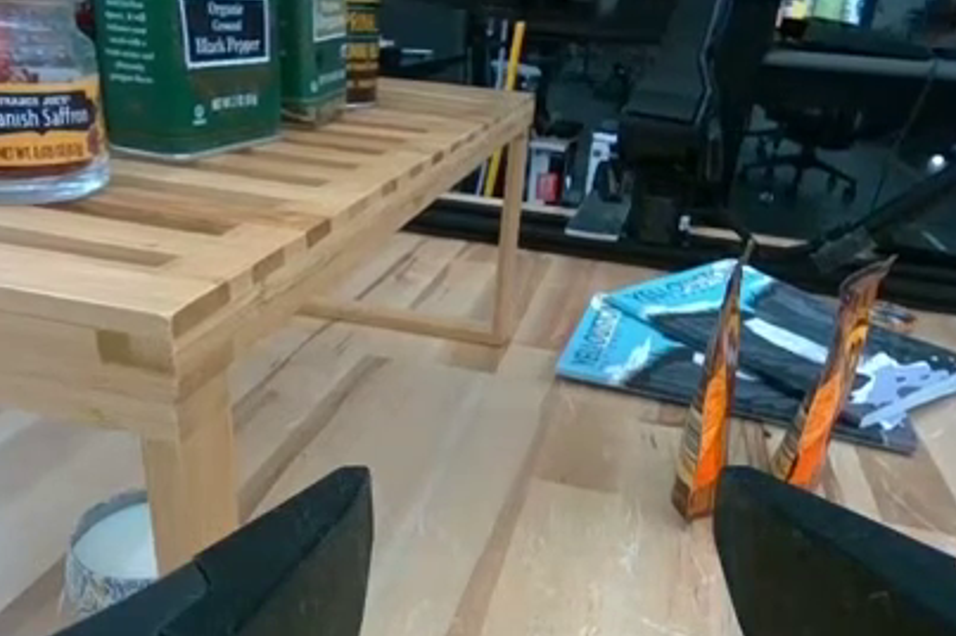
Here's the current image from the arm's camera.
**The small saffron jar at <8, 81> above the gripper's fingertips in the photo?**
Yep

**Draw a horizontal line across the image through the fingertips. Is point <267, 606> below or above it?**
Below

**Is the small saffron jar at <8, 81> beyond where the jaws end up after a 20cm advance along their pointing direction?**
Nope

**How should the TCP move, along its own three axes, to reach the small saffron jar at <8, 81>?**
Left 11.4cm; up 5.8cm; forward 9.0cm

